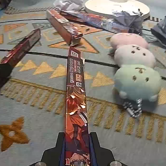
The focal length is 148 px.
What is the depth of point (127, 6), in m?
0.283
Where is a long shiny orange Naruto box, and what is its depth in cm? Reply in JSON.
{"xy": [76, 92], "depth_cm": 13.9}
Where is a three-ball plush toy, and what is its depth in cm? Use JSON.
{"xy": [133, 59], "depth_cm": 14.6}
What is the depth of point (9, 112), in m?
0.159
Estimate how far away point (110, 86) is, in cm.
16.5
